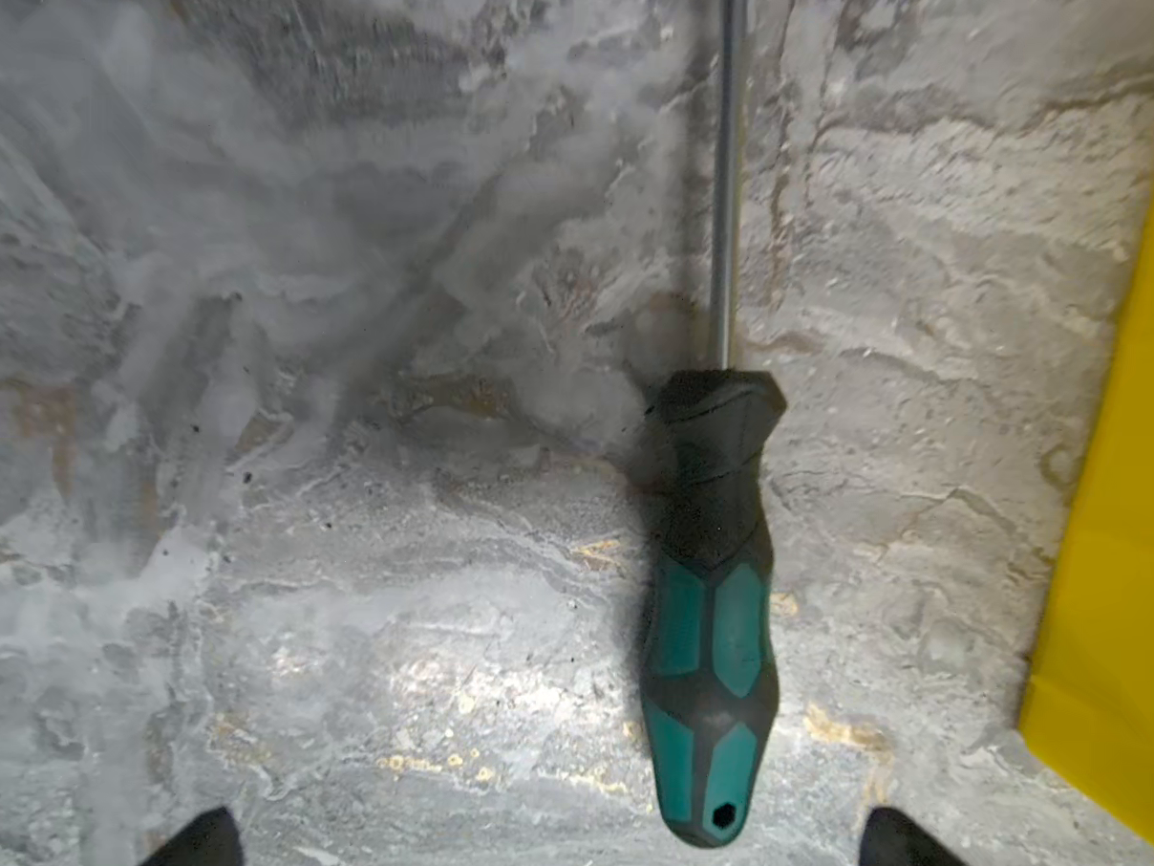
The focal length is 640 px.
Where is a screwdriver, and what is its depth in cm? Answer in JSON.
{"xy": [707, 684], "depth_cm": 14.0}
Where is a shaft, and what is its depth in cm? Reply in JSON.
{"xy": [726, 206], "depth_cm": 15.1}
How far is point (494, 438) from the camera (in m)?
0.156
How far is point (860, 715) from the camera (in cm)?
18.0
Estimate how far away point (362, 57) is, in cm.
14.0
